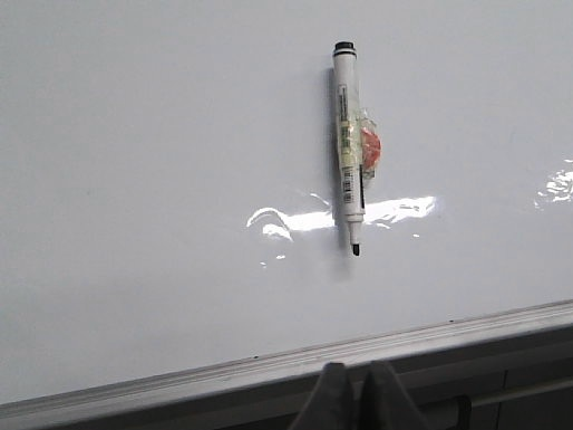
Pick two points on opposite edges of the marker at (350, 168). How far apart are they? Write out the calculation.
Real size ≈ 13.3 cm
Endpoints: (344, 41), (354, 253)
Apparent size = √((354 − 344)² + (253 − 41)²) = 212 px
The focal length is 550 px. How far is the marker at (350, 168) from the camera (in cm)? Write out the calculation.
Distance from the camera = focal length × real size / apparent size = 550 × 13.3 / 212 = 34.5 cm
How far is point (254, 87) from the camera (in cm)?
35.7
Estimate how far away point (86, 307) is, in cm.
33.4
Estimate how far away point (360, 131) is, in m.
0.349
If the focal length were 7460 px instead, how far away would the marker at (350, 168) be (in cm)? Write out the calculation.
Distance from the camera = focal length × real size / apparent size = 7460 × 13.3 / 212 = 468.0 cm
